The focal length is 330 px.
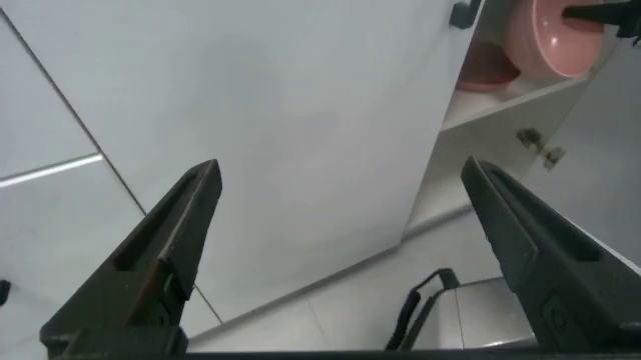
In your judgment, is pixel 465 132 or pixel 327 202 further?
pixel 465 132

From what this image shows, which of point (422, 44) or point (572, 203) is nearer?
point (422, 44)

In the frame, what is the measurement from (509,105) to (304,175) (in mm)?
390

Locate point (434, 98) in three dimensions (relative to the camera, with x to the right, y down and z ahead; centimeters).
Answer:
(13.2, -10.3, 38.9)

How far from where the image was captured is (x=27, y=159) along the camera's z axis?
229 millimetres

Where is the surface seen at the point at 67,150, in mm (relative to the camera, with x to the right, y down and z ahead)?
(-187, -25, 236)

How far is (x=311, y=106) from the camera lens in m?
0.31

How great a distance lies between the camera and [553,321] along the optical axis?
0.262 ft

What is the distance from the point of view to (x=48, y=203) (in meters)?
0.26

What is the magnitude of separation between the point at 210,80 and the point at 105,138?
0.09 m

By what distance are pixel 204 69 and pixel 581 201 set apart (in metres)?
0.80

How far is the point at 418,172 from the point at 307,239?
20.0 centimetres

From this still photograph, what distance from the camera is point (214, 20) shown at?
0.22 meters

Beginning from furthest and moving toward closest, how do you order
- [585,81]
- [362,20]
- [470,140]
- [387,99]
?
[470,140] > [585,81] > [387,99] > [362,20]

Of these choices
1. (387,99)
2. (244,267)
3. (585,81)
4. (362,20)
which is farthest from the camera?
(585,81)

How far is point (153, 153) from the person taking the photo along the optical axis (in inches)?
10.59

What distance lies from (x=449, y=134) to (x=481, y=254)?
0.32 metres

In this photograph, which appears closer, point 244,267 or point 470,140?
point 244,267

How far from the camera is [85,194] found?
0.879 ft

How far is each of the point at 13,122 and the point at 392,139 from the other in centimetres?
35.1

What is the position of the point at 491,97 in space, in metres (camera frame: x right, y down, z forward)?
(0.275, -0.143, 0.535)

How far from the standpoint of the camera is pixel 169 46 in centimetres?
21.5

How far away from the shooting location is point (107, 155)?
252 millimetres
